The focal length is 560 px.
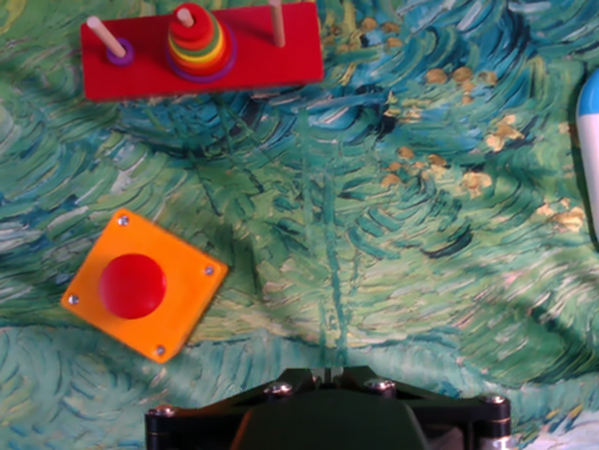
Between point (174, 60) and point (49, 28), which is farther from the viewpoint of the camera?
point (49, 28)

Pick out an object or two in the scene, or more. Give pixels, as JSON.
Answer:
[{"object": "red ring-stacking toy", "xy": [200, 50]}]

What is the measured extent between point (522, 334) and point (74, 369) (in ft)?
1.110

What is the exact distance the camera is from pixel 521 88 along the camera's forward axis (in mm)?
441

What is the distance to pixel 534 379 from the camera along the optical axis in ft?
1.380

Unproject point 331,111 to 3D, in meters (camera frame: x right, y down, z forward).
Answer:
(0.025, -0.088, 0.439)

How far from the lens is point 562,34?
0.444 metres

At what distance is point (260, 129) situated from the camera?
443 millimetres

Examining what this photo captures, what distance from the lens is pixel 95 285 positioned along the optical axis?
0.371 metres

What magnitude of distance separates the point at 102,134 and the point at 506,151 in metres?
0.313

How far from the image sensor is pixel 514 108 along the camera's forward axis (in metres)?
0.440

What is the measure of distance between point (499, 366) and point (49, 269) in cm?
34.8

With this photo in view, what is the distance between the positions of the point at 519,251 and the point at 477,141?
0.303 ft

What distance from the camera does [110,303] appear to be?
349 mm

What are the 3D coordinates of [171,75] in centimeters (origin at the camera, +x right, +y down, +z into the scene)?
(-9.6, -11.3, 43.6)

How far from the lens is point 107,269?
352mm
